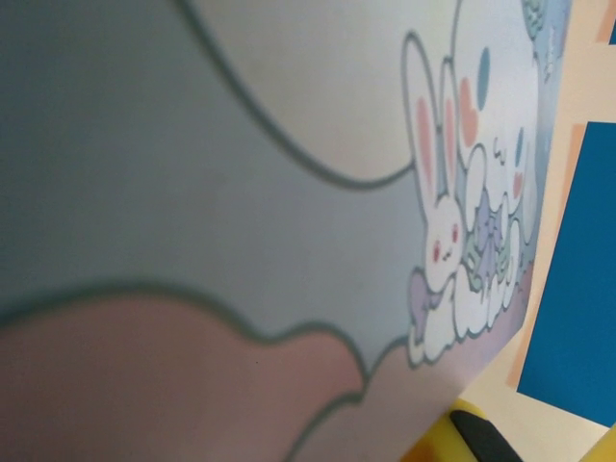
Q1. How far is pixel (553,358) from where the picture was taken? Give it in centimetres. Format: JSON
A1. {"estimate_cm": 55.3}

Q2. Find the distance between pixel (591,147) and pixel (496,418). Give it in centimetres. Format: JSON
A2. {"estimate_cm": 43.3}

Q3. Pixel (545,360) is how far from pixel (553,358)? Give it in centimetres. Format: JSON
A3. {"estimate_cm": 1.2}

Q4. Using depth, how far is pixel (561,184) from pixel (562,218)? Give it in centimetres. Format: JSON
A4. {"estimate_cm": 5.0}

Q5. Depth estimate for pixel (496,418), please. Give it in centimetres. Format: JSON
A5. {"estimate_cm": 58.9}

